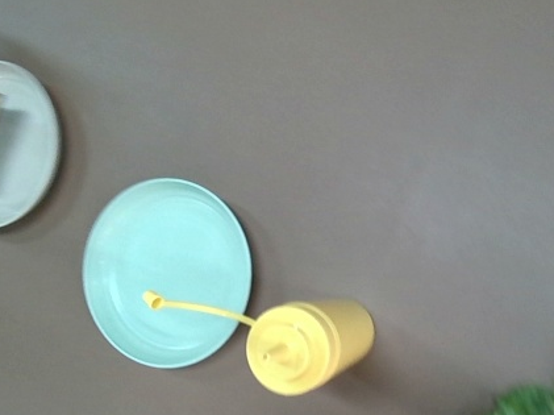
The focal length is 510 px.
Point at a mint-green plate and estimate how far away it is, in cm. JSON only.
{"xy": [169, 239], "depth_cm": 55.0}
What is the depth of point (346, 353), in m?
0.378
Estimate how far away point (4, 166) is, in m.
0.599
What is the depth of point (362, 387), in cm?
50.2
